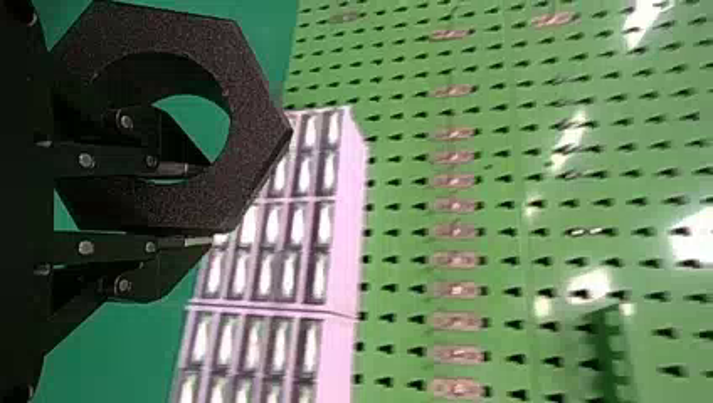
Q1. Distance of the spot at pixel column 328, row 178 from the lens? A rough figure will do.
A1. About 0.55 meters from the camera.

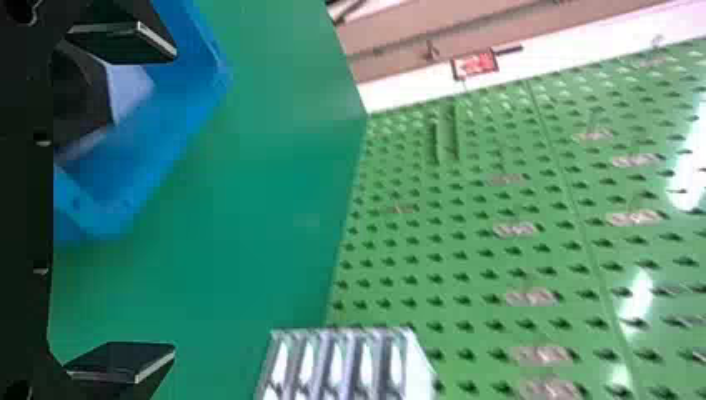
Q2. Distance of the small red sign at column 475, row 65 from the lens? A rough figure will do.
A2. About 1.43 meters from the camera.

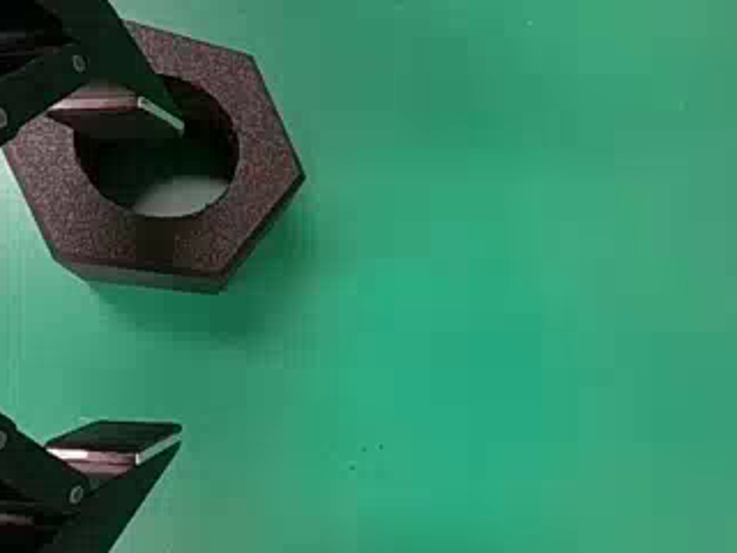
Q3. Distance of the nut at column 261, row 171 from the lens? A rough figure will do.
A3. About 0.19 meters from the camera.

